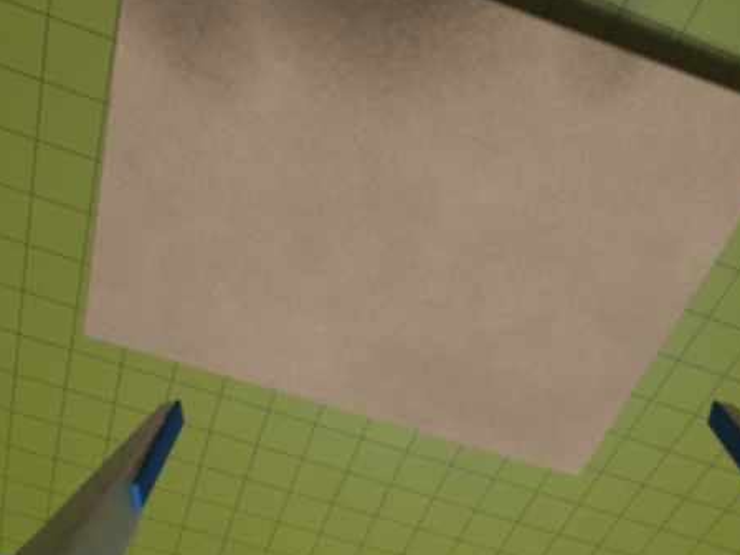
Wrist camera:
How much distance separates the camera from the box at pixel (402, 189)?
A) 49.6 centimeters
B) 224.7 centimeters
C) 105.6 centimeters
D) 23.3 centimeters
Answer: D) 23.3 centimeters
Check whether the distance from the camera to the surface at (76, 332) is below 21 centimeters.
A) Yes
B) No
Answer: B) No
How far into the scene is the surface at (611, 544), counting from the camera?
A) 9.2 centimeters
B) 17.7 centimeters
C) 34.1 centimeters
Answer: C) 34.1 centimeters
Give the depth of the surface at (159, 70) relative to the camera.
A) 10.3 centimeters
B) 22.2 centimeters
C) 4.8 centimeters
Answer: B) 22.2 centimeters
